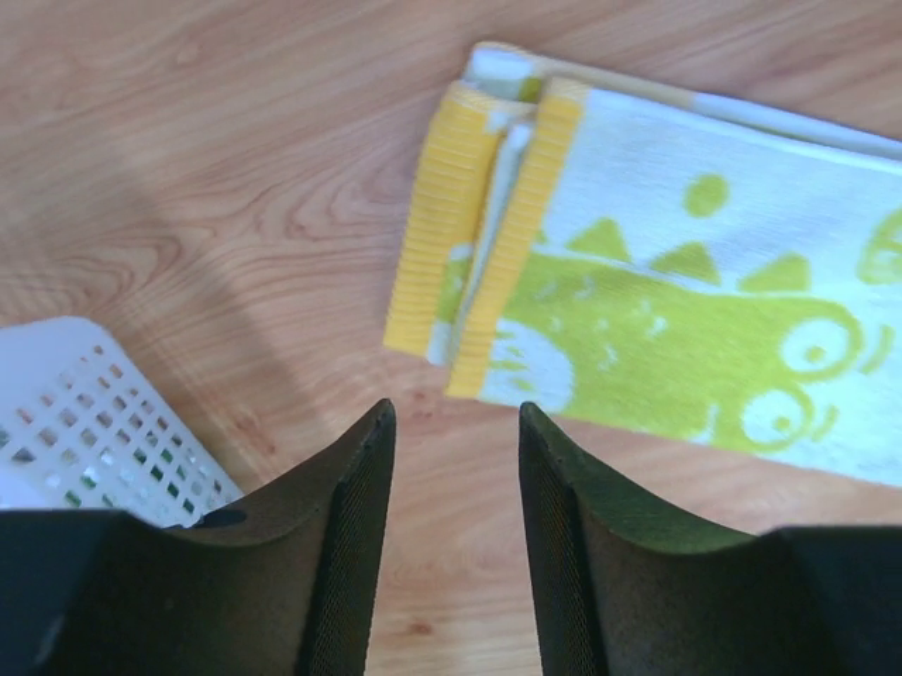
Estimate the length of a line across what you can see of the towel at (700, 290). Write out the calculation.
Physical size ≈ 12.5 cm
Edge pixels: (671, 436), (734, 124)
Size in pixels = sqrt((734 - 671)^2 + (436 - 124)^2) = 318 px
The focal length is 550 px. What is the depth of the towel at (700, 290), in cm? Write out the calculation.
Distance = focal length * physical size / size in pixels = 550 * 12.5 / 318 = 21.6 cm
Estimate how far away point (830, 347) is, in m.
0.212
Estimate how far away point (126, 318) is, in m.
0.253
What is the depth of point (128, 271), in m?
0.241
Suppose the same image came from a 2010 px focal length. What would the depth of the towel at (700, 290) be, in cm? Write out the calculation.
Distance = focal length * physical size / size in pixels = 2010 * 12.5 / 318 = 79.0 cm
